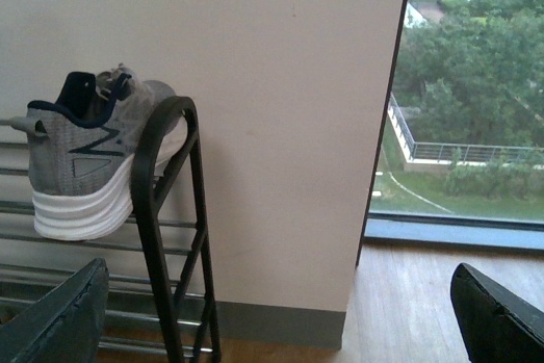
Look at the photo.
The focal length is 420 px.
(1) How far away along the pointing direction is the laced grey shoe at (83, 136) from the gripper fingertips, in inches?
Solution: I'd say 9.5 in.
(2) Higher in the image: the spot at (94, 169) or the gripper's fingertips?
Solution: The spot at (94, 169) is higher in the image.
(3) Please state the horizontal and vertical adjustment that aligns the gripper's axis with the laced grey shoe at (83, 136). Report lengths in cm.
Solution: It's 14.5 cm left and 7.2 cm down in the gripper's frame.
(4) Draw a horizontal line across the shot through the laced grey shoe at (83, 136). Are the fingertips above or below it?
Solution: In the shot, the fingertips are below the laced grey shoe at (83, 136).
